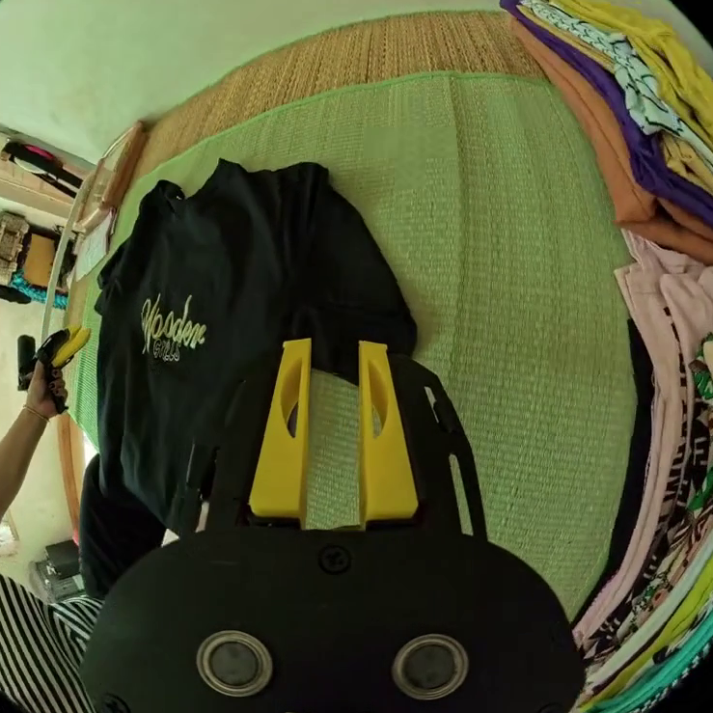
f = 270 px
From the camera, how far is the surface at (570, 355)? 8.8 in
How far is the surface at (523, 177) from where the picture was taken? 9.5 in
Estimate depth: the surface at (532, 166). 9.3 in
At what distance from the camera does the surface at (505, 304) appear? 9.9 in
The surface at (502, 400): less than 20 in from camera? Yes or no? yes
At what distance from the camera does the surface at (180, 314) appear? 16.1 in
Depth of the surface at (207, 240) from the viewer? 15.6 in
